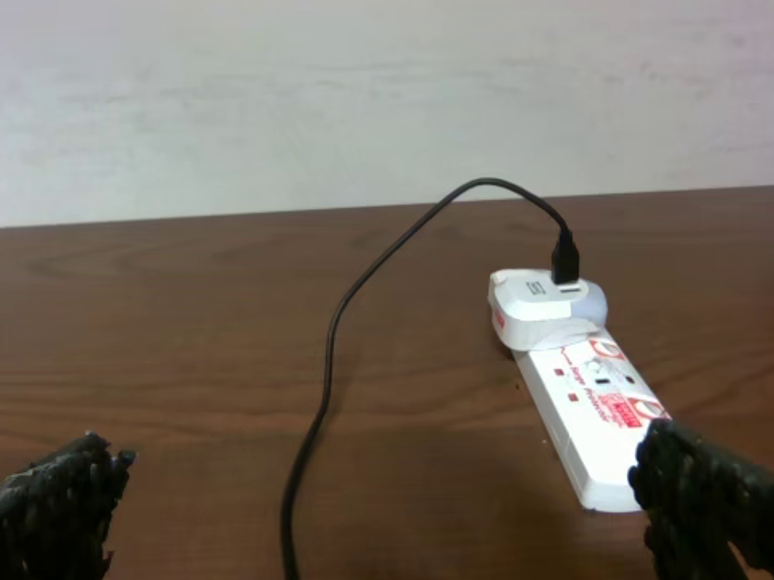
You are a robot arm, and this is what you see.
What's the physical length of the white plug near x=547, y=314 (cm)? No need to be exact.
About 7 cm.
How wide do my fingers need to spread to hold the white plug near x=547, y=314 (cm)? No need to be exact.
About 5 cm.
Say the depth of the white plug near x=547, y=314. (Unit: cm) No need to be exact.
About 33 cm.
